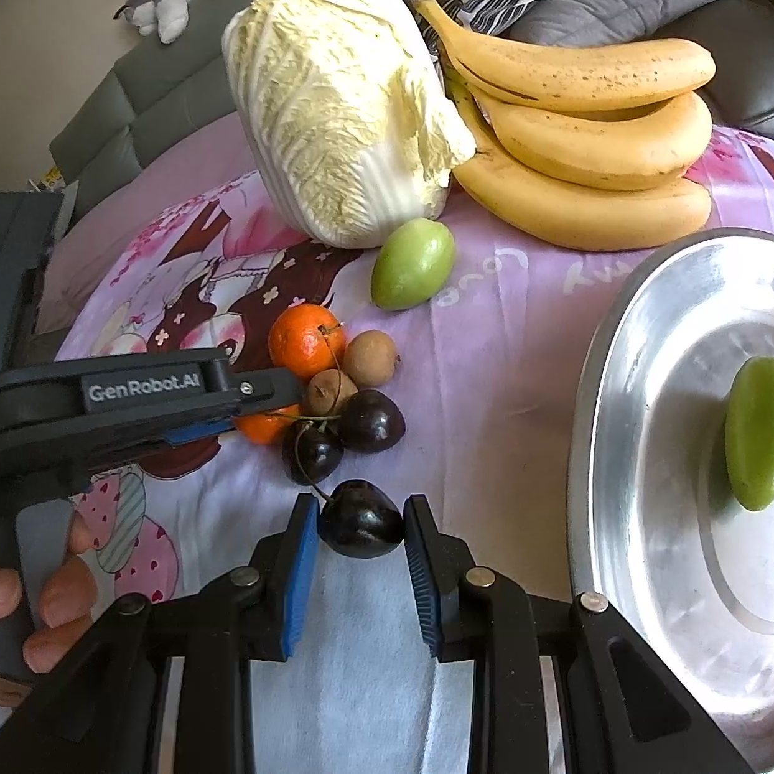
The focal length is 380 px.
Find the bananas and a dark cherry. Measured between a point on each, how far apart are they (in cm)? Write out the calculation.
Bananas: at (586, 146), depth ≈ 12.7 cm
Dark cherry: at (361, 519), depth ≈ 11.2 cm
Gap across the image ≈ 19.1 cm
Depth gap = 12.7 - 11.2 = 1.5 cm
Straight-line distance = sqrt(gap across the image^2 + depth gap^2) = sqrt(19.1^2 + 1.5^2) = 19.2 cm
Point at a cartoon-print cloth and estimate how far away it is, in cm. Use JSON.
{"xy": [506, 364], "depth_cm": 15.8}
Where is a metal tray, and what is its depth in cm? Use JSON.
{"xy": [654, 588], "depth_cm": 9.3}
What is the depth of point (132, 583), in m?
0.19
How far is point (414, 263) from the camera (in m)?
0.17
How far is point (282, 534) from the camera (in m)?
0.10
